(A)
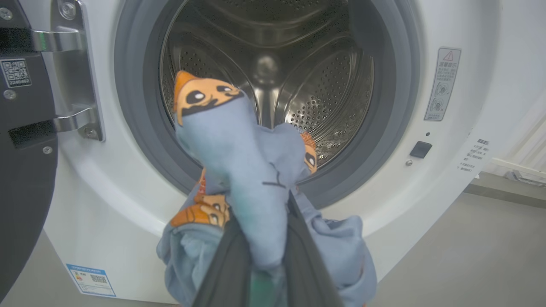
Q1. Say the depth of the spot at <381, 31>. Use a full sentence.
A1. From the look of it, the spot at <381, 31> is 19.2 centimetres from the camera.

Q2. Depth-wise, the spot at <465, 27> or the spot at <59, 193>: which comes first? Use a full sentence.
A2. Between the spot at <465, 27> and the spot at <59, 193>, the one closer to the camera is the spot at <465, 27>.

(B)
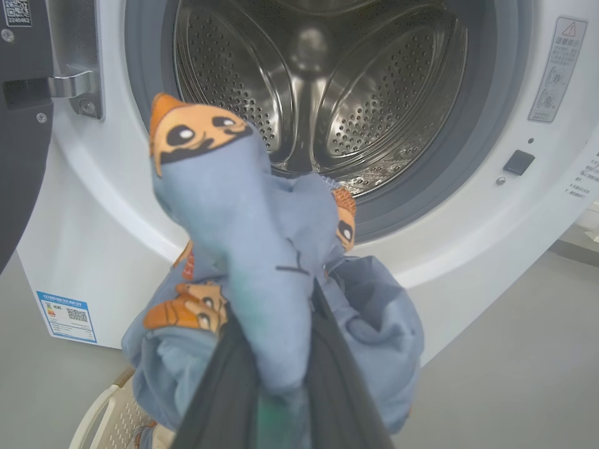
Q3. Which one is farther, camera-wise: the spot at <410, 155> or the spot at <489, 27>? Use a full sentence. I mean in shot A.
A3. Between the spot at <410, 155> and the spot at <489, 27>, the one lying at greater depth is the spot at <410, 155>.

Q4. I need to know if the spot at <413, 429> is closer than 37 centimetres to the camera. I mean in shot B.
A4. no

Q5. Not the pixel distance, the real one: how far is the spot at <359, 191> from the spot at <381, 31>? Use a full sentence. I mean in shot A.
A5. The straight-line distance between the spot at <359, 191> and the spot at <381, 31> is 19.4 centimetres.

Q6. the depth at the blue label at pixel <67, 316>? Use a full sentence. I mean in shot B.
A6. The scene depth at the blue label at pixel <67, 316> is 39.2 centimetres.

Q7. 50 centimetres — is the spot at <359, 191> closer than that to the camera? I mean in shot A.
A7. yes

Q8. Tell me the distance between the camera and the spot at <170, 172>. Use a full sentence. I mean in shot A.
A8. The spot at <170, 172> lies at roughly 25.3 centimetres from the camera.

